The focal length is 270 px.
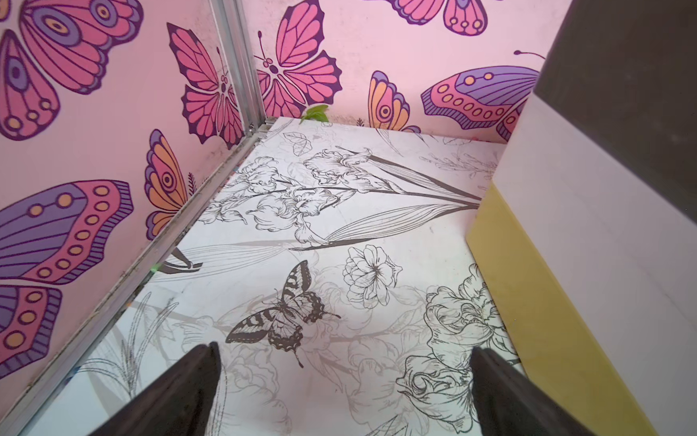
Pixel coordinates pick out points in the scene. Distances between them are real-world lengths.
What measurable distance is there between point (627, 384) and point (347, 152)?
1.101 feet

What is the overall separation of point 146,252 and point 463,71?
469mm

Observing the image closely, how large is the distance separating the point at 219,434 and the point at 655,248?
0.26 metres

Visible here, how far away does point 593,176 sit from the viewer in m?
0.14

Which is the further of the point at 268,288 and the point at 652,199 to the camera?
the point at 268,288

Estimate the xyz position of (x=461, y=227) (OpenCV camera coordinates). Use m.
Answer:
(0.125, 0.009, 0.297)

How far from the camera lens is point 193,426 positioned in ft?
0.27

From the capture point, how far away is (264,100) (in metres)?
0.48

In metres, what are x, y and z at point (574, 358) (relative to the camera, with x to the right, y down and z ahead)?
(0.132, 0.076, 0.159)

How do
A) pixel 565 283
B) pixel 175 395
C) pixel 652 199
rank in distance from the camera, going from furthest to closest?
pixel 565 283 > pixel 652 199 > pixel 175 395

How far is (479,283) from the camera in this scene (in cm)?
25.1

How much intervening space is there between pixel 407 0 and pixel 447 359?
15.26 inches

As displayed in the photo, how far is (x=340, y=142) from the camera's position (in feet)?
1.35

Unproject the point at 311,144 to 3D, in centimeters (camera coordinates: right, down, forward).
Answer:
(-5.7, -10.7, 40.8)

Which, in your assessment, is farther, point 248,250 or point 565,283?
point 248,250

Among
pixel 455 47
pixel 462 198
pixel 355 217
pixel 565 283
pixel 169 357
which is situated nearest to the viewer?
pixel 565 283

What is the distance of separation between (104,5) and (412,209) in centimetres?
37.0

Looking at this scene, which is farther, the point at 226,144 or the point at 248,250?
the point at 226,144

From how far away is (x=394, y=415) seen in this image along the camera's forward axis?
0.19m

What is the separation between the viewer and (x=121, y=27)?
26.9 cm

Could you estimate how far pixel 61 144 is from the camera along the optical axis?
23.7cm

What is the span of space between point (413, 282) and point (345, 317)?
7.1 cm

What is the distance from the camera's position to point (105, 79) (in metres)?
0.26
